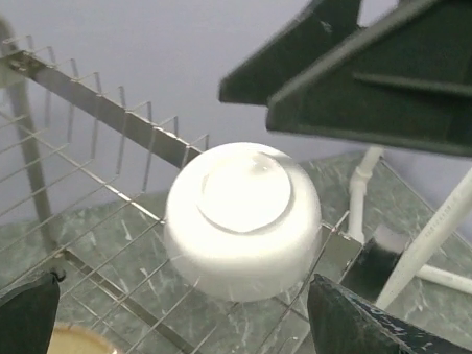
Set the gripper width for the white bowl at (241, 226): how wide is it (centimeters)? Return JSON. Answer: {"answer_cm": 9.6}
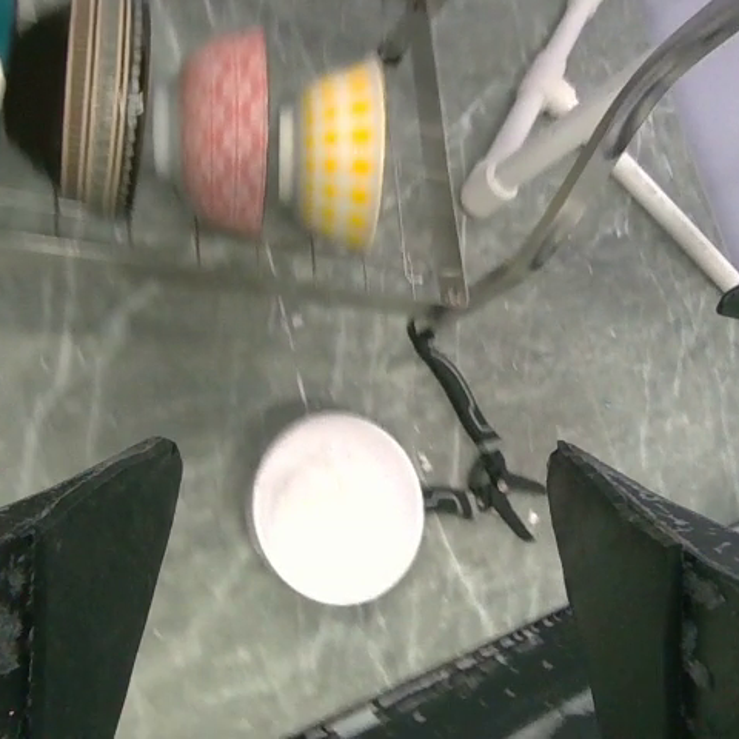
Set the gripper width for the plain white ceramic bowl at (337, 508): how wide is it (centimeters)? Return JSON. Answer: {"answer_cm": 11.3}
